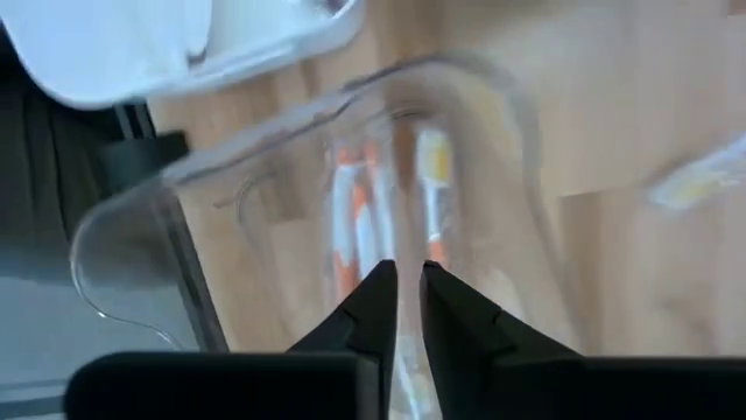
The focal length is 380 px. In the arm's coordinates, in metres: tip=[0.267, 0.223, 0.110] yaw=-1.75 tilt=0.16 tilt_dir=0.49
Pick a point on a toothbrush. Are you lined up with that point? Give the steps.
Toothbrush: at (434, 147)
Spot straight below the gripper: (411, 195)
Offset right in the picture ≈ 0.012 m
Offset up in the picture ≈ 0.029 m
Picture right, in the arm's axes = (cos(yaw), sin(yaw)) = (cos(-1.75), sin(-1.75)) = (-0.178, -0.984)
Picture up, in the arm's axes = (-sin(yaw), cos(yaw)) = (0.984, -0.178)
Move = offset right × picture right + offset up × picture up = 0.012 × (-0.178, -0.984) + 0.029 × (0.984, -0.178) = (0.026, -0.017) m
Goal = tip + move = (0.267, 0.223) + (0.026, -0.017) = (0.293, 0.206) m
Length of the move = √(0.026² + (-0.017)²) = 0.031 m
Lined up (within 0.02 m)? 0.031 ≥ 0.02, so no
